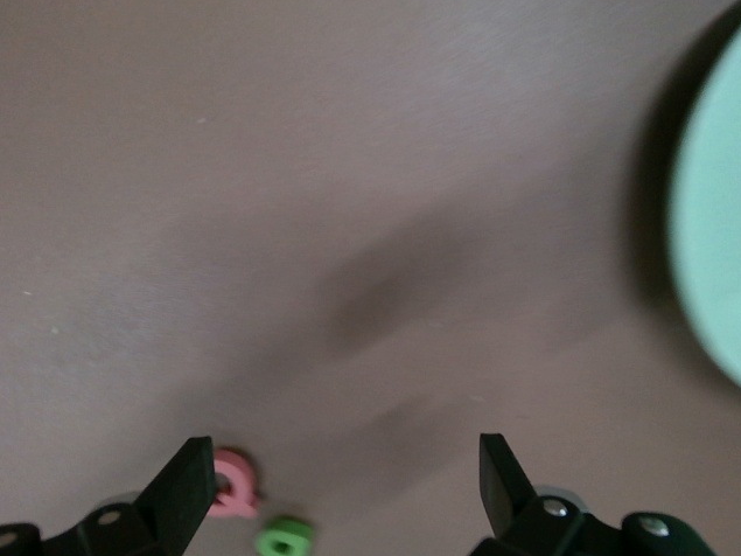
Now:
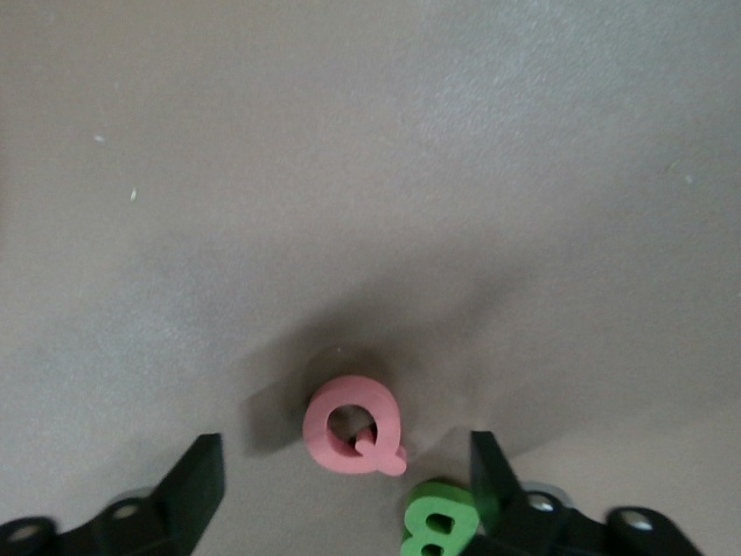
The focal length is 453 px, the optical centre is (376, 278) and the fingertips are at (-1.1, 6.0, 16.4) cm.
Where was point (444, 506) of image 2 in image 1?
[284, 537]
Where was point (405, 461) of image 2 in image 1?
[255, 508]
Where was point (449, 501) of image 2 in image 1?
[288, 534]
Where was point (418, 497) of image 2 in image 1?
[266, 530]
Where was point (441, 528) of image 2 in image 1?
[283, 551]
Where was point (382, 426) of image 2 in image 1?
[237, 486]
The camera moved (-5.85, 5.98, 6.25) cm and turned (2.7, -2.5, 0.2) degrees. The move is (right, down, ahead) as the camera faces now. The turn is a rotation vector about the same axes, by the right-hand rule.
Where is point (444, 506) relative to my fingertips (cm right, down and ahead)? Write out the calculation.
Match in image 1: (284, 537)
Lens distortion: small
Corrected for the turn = (284, 537) rotated by (-2.7, 2.5, -0.2) degrees = (303, 564)
Parallax in x = 303 − 444 = -141 px
Pixels from centre = 303 − 376 = -73 px
Depth = (focal length × move right − pixels from centre × move ahead) / parallax = (453 × (-5.85) − (-73) × 6.25) / (-141) = (-2650.05 − (-456.25)) / (-141) = -2193.8 / (-141) = 15.6 cm
Right of the camera = (x − centre x) × depth / focal length = (444 − 376) × 15.6 / 453 = 2.3 cm
Down from the camera = (y − centre y) × depth / focal length = (506 − 278) × 15.6 / 453 = 7.9 cm
From the fingertips = (right, down, depth) − fingertips = (2.3, 7.9, 15.6) − (-1.1, 6.0, 16.4) = (3.4, 1.9, -0.8) cm
Between the fingers? no
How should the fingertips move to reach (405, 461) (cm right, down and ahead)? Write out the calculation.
Match in image 1: (255, 508)
Lens distortion: small
Corrected for the turn = (255, 508) rotated by (-2.7, 2.5, -0.2) degrees = (274, 533)
Parallax in x = 274 − 405 = -131 px
Pixels from centre = 274 − 376 = -102 px
Depth = (focal length × move right − pixels from centre × move ahead) / parallax = (453 × (-5.85) − (-102) × 6.25) / (-131) = (-2650.05 − (-637.5)) / (-131) = -2012.55 / (-131) = 15.4 cm
Right of the camera = (x − centre x) × depth / focal length = (405 − 376) × 15.4 / 453 = 1.0 cm
Down from the camera = (y − centre y) × depth / focal length = (461 − 278) × 15.4 / 453 = 6.2 cm
From the fingertips = (right, down, depth) − fingertips = (1.0, 6.2, 15.4) − (-1.1, 6.0, 16.4) = (2.1, 0.2, -1.0) cm
Between the fingers? maybe
